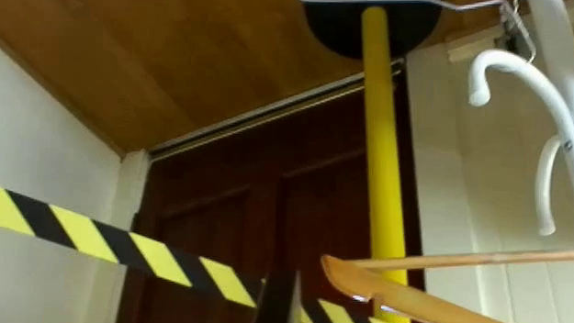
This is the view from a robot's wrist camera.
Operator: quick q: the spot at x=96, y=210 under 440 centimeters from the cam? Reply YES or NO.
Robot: YES.
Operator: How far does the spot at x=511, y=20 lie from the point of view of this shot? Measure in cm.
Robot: 167 centimeters.
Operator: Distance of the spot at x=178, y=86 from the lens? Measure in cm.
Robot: 196 centimeters.
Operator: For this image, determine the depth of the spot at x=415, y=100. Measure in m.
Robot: 1.75 meters.
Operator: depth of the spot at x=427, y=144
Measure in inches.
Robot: 64 inches.
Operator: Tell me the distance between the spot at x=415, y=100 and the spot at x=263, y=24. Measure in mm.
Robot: 439 millimeters.
